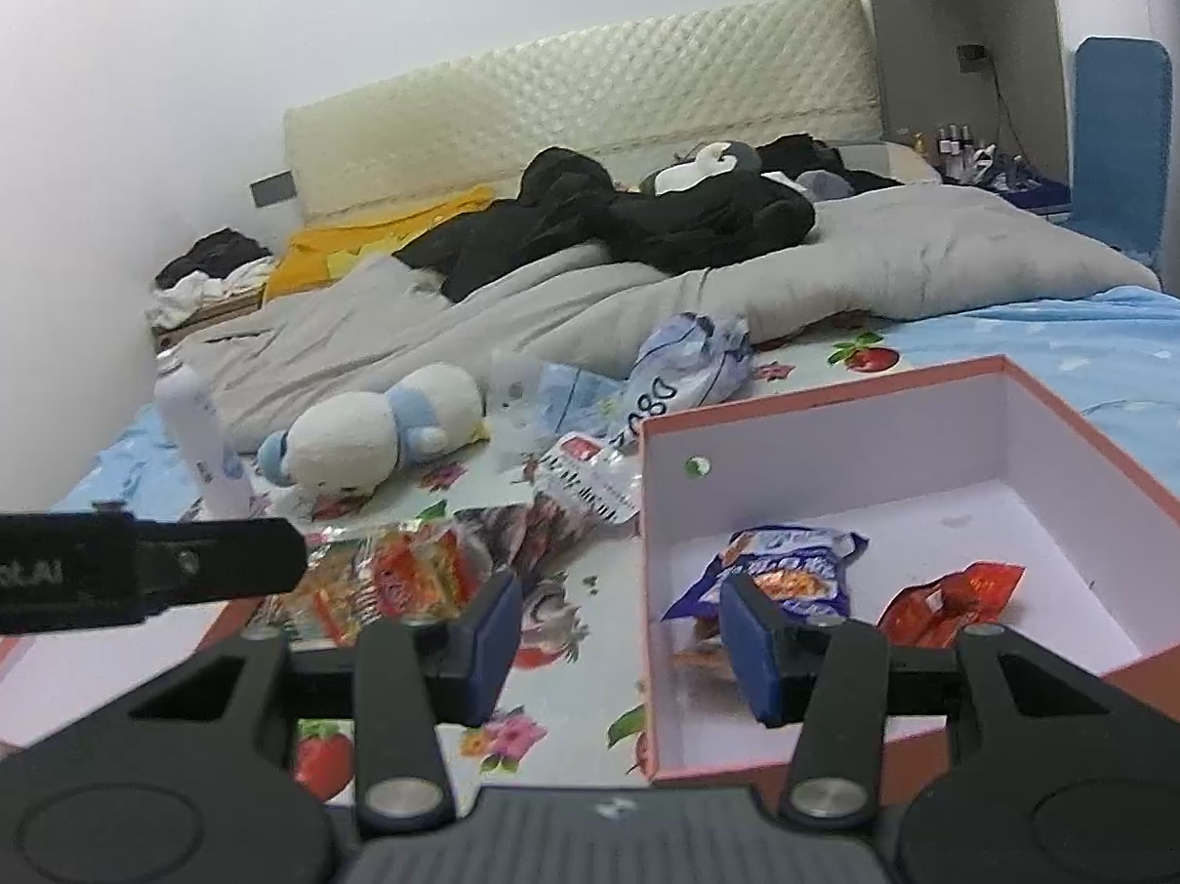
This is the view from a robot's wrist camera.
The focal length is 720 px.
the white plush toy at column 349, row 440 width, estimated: 10 cm
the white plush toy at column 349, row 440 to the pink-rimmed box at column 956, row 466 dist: 58 cm
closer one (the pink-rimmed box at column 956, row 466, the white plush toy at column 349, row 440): The pink-rimmed box
